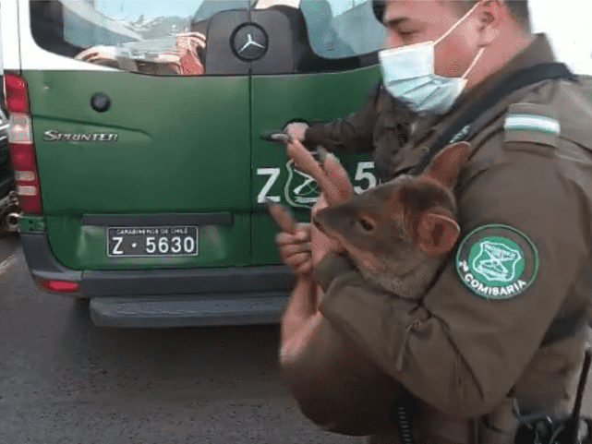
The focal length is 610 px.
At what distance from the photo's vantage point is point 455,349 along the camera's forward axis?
91 centimetres

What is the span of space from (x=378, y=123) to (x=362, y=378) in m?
1.78

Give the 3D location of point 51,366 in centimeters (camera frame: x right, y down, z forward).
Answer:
(-137, 81, 343)

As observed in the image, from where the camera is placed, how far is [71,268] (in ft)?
10.1

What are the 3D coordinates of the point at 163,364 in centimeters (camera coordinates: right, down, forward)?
(-75, 80, 345)

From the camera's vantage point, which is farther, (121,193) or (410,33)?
(121,193)

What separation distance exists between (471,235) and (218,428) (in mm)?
2238

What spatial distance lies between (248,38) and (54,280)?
4.99 ft

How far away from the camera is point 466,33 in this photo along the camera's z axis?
3.76 feet

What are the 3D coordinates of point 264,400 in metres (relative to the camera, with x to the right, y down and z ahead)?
(-0.16, 0.90, 3.09)

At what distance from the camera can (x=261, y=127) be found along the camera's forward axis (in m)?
2.94

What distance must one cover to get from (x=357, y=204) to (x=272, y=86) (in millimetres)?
2067

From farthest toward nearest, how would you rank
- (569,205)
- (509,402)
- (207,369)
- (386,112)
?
1. (207,369)
2. (386,112)
3. (509,402)
4. (569,205)

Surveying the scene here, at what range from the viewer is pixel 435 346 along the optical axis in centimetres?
91

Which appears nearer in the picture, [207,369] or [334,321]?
[334,321]

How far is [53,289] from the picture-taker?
10.1 ft

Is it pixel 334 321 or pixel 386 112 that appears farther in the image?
pixel 386 112

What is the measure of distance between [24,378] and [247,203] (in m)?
1.57

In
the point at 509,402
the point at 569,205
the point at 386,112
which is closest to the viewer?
the point at 569,205

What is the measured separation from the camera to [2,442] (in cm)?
275

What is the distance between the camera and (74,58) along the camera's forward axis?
2.81m

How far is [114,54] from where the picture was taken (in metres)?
2.82

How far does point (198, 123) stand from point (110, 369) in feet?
4.89
